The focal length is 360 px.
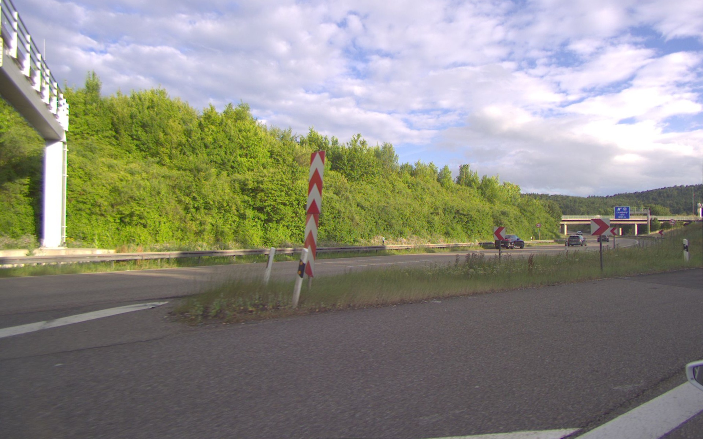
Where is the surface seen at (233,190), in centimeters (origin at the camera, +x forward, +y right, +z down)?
(2857, -953, -241)

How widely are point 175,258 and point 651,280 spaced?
20698 mm

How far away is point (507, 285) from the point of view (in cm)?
842

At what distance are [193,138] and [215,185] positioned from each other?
6932 millimetres

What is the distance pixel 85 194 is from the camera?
21354mm

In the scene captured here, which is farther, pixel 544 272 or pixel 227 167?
pixel 227 167

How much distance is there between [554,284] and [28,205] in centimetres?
2530

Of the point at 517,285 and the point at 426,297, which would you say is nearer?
the point at 426,297

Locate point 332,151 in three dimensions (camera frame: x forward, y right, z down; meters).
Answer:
(48.80, -2.91, -9.17)

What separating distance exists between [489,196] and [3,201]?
70943 mm

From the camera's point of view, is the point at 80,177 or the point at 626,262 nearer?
the point at 626,262

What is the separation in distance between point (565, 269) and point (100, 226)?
23.6 meters

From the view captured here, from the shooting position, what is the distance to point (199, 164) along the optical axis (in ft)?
89.6

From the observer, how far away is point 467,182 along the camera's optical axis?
78602mm

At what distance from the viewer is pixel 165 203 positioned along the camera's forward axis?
23.8 meters

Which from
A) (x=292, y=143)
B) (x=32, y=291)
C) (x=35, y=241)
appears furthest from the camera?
(x=292, y=143)

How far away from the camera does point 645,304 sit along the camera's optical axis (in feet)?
22.2

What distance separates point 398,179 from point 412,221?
11668 mm

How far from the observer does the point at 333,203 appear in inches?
1269

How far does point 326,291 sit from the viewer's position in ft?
21.4

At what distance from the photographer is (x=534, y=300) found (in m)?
7.04

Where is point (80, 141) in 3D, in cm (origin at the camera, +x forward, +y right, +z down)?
(2868, -2180, -621)

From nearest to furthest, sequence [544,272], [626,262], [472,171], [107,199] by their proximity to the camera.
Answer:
[544,272]
[626,262]
[107,199]
[472,171]
